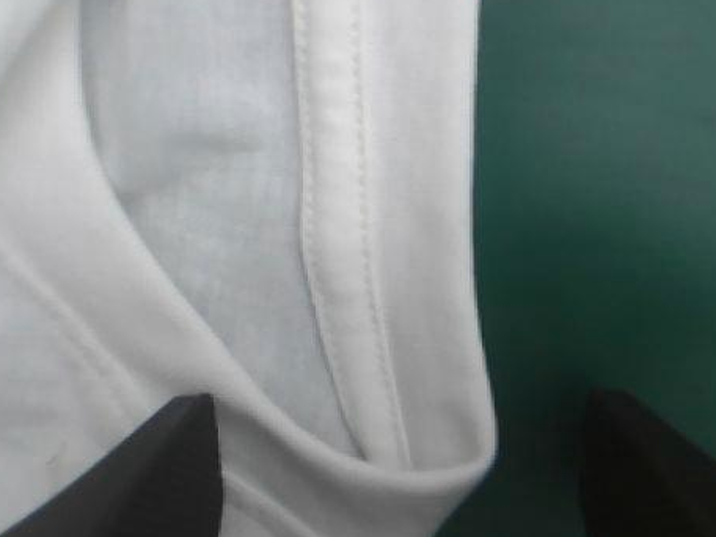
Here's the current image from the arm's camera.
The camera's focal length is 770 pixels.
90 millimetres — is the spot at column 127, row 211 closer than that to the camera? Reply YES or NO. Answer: NO
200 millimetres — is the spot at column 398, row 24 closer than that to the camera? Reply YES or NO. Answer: YES
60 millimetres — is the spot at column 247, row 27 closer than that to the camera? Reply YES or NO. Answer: NO
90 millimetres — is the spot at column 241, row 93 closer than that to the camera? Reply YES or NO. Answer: NO
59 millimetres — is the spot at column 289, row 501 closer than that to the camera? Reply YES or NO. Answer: NO
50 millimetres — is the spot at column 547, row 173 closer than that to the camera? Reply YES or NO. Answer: NO
